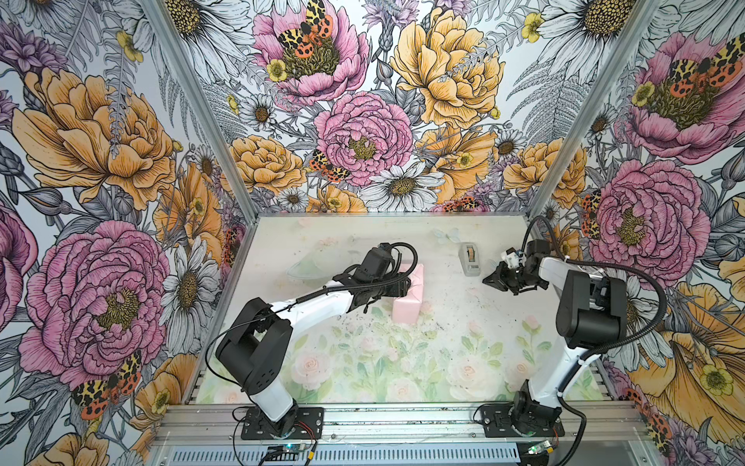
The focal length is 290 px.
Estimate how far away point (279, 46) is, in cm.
82.2
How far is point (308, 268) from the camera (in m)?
1.072
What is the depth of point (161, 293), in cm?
76.1
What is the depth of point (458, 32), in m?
0.801
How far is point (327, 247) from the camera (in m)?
1.147
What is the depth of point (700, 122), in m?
0.628
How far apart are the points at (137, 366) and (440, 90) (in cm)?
108.9
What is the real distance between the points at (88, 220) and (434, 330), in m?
0.873
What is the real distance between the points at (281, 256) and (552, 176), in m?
1.072
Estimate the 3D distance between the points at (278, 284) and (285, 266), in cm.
7.9
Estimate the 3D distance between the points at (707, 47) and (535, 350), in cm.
80.3
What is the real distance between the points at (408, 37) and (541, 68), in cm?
40.4
